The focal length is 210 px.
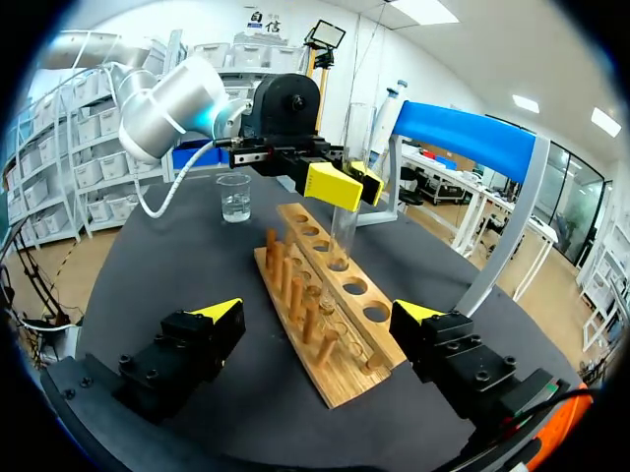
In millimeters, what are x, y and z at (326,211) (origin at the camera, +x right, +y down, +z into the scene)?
(16, -41, 474)

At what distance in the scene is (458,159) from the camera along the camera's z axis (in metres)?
2.53

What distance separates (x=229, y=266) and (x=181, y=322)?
0.788ft

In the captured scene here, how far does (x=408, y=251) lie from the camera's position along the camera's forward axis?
374 mm

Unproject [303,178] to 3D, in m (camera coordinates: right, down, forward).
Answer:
(-0.012, -0.039, 0.155)

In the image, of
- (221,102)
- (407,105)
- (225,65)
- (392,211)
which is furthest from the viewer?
(225,65)

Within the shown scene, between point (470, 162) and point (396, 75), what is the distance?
1861mm

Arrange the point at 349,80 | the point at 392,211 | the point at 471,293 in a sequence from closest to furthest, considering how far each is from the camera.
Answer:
the point at 471,293, the point at 392,211, the point at 349,80

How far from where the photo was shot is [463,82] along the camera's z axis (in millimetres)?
2786

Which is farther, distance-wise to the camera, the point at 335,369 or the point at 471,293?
the point at 471,293

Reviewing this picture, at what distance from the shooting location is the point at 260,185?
574mm

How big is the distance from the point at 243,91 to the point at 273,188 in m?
1.26

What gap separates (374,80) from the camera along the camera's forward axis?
2220 millimetres

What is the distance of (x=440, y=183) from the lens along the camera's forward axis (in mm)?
2733

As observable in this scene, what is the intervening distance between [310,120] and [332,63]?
192.8 cm

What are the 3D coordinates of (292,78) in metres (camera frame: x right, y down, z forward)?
(-0.026, -0.150, 0.165)

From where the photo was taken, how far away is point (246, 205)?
1.269 ft

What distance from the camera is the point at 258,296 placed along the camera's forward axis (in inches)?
9.78

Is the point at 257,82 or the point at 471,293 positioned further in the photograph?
the point at 257,82

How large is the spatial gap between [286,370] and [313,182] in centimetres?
17.7

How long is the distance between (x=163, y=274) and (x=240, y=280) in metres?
0.13

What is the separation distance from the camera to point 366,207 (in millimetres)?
521

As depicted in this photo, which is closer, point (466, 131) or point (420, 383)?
point (420, 383)
